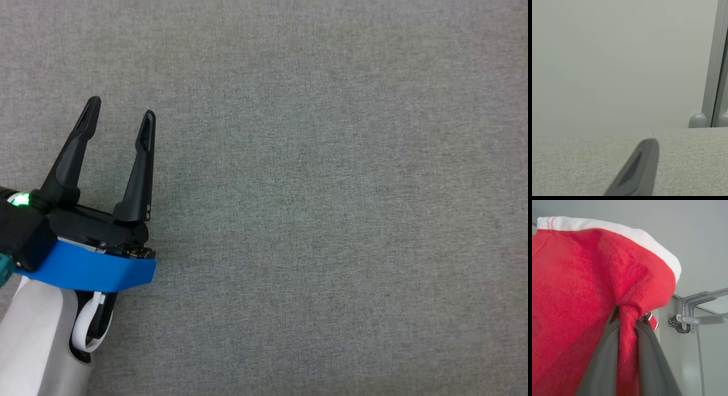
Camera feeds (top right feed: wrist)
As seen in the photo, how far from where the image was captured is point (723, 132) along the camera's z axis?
0.981ft

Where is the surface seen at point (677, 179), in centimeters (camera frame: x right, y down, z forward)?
(3.6, 6.5, 21.9)

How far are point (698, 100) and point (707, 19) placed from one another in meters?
0.17

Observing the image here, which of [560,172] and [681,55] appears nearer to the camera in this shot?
[560,172]

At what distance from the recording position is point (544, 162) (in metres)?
0.26

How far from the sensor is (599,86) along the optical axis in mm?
574

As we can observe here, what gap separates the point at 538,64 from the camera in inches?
21.82

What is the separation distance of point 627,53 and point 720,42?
0.18 m

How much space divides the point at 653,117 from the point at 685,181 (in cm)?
39.4

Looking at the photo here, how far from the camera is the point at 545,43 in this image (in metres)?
0.54

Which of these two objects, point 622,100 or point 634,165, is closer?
point 634,165

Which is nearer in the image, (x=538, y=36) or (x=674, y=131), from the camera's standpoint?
(x=674, y=131)

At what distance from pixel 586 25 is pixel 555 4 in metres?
0.05

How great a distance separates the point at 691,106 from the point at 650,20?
193 millimetres

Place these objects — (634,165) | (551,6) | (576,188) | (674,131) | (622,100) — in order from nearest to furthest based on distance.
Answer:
1. (634,165)
2. (576,188)
3. (674,131)
4. (551,6)
5. (622,100)

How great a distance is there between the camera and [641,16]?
52.6 centimetres

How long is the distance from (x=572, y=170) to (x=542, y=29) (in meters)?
0.35

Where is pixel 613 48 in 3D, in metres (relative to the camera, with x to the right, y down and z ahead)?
(-0.026, -0.089, 0.547)

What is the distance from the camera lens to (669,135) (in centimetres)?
29.6

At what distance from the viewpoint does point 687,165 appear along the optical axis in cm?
23.6

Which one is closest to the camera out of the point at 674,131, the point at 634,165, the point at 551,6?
the point at 634,165

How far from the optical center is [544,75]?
0.56 m

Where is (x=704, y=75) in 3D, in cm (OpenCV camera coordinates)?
(15.1, -4.9, 57.5)
